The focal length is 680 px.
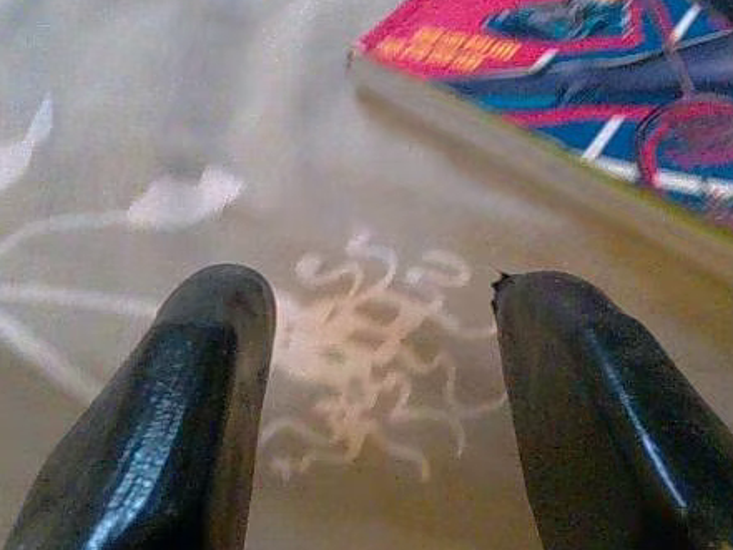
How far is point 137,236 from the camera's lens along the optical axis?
14.5 centimetres

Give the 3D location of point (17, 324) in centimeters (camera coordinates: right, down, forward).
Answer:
(-7.4, 1.1, 14.1)

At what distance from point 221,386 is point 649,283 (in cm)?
9.4

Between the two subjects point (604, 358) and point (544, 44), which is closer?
point (604, 358)

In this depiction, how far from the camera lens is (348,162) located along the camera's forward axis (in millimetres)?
149

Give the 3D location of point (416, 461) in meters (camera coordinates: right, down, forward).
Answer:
(0.010, 0.036, 0.129)

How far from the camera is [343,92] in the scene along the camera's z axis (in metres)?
0.158

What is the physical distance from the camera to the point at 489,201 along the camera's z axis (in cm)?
14.1

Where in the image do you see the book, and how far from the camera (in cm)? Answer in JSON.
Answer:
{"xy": [700, 78], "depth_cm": 13.9}

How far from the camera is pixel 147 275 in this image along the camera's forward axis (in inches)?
5.57

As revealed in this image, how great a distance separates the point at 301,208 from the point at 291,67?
4.1cm

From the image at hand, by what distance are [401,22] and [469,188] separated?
46mm

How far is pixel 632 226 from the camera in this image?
0.429ft

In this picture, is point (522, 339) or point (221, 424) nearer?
point (221, 424)

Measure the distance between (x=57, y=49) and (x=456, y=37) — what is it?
0.103 m

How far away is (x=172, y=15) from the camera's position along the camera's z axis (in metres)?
0.175

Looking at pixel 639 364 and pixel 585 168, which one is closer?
pixel 639 364

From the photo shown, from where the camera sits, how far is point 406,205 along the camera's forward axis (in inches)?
5.62
